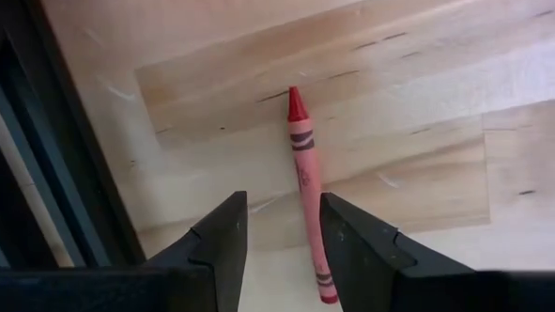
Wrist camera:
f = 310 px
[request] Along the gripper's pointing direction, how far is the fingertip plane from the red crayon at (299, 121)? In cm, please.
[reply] 1.6 centimetres
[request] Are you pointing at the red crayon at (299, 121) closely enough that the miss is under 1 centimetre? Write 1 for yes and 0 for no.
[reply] 0
